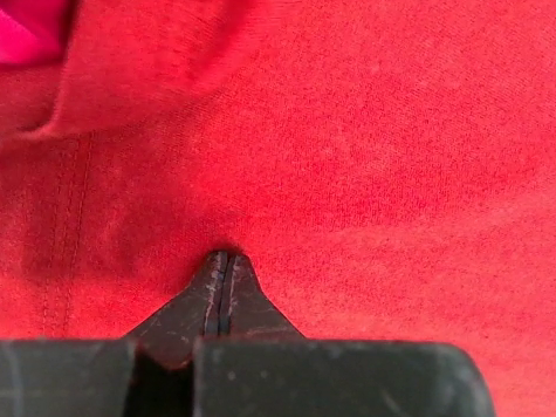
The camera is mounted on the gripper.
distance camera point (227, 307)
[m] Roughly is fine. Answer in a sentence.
Point (227, 307) sits 0.10 m from the camera.
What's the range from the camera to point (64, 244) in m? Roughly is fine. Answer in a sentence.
From the viewpoint of this photo, point (64, 244) is 0.14 m away.
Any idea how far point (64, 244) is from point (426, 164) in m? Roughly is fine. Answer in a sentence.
The vector from point (64, 244) to point (426, 164) has a length of 0.11 m.
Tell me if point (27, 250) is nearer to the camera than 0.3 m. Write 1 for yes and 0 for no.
1
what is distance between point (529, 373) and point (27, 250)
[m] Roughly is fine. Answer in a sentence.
A straight line from point (529, 373) to point (27, 250) would be 0.20 m long.
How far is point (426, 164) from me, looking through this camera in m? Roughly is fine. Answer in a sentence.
The image puts point (426, 164) at a depth of 0.14 m.
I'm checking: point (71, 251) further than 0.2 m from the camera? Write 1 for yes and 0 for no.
0
